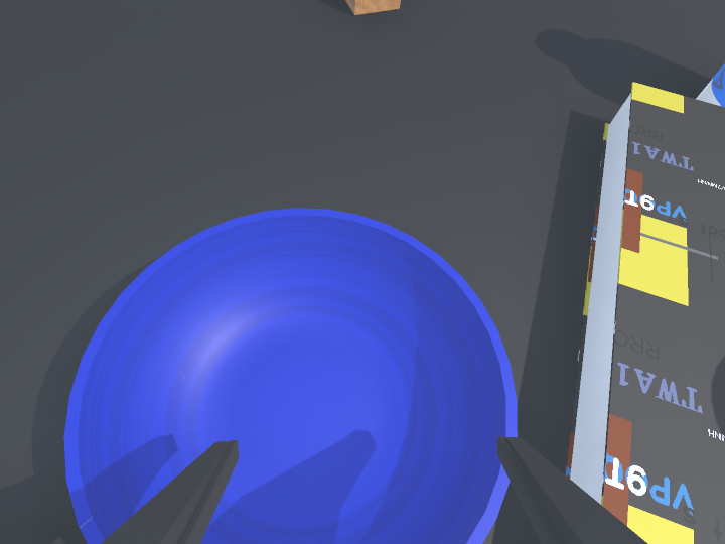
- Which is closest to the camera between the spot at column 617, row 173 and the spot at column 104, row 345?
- the spot at column 104, row 345
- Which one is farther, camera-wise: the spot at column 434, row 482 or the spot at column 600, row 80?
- the spot at column 600, row 80
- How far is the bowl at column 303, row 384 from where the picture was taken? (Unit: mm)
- about 155 millimetres
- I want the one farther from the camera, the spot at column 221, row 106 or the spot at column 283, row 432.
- the spot at column 221, row 106
